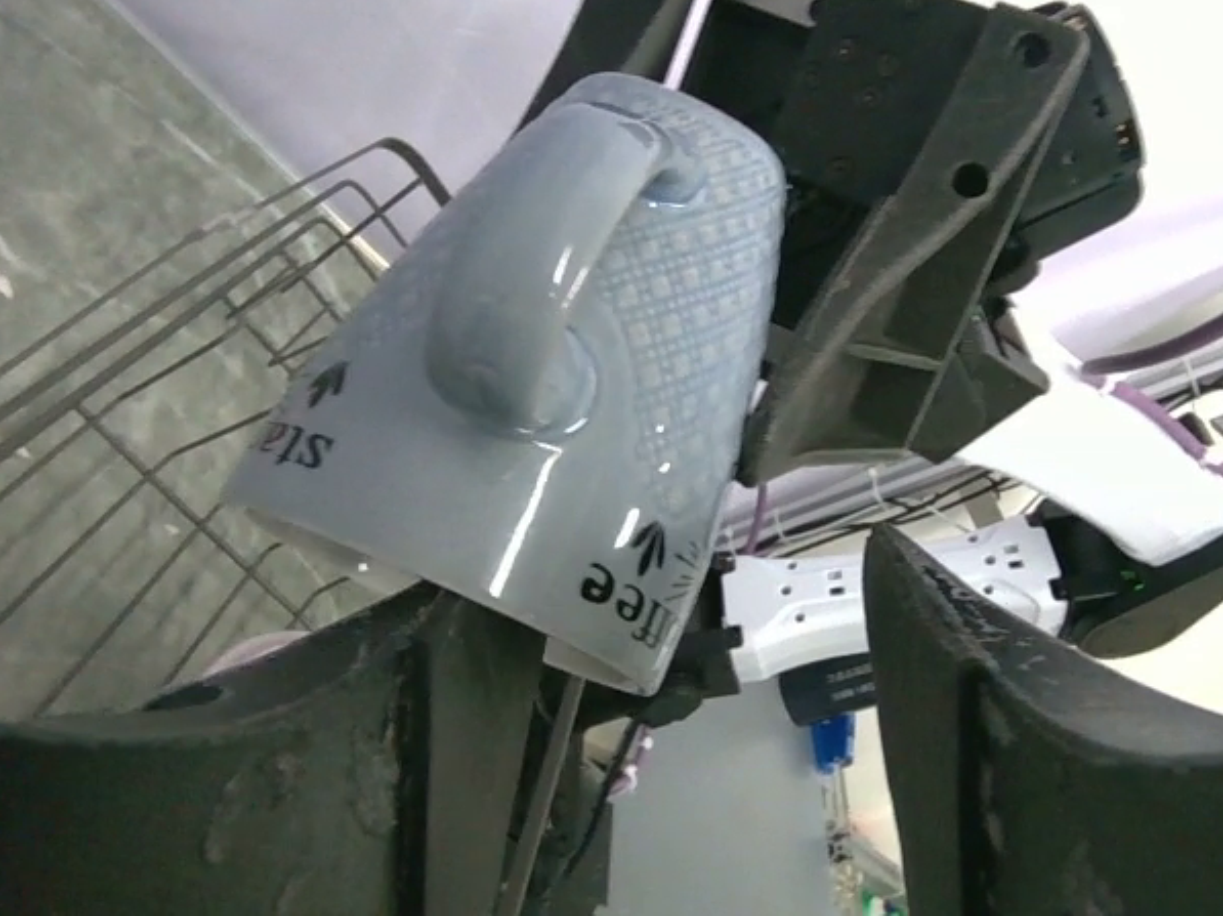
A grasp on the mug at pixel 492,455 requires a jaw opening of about 5.4 cm.
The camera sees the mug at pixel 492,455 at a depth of 10.6 cm.
